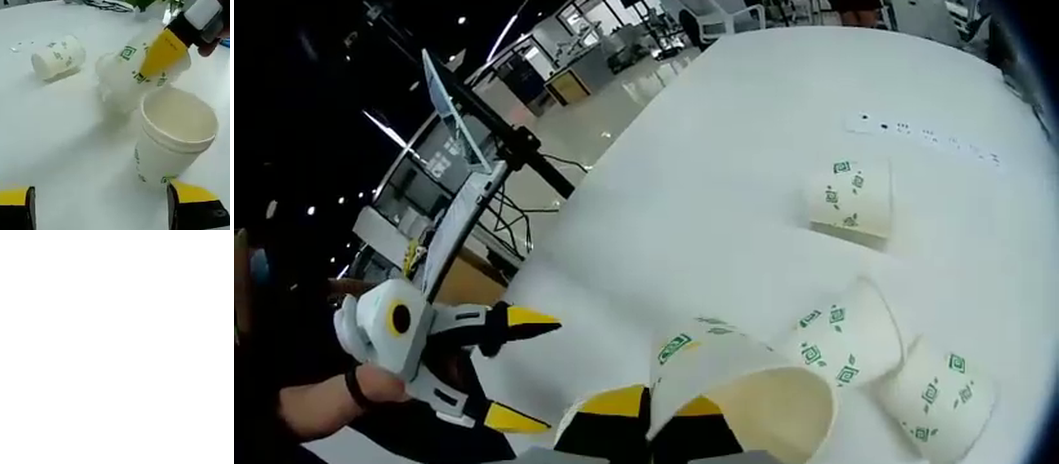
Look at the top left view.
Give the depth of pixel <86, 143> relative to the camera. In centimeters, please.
25.3 centimeters
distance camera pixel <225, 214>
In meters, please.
0.073 meters
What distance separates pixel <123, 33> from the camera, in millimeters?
622 millimeters
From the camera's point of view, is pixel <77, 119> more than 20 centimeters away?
yes
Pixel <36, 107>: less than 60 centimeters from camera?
yes
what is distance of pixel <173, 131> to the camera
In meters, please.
0.208 meters
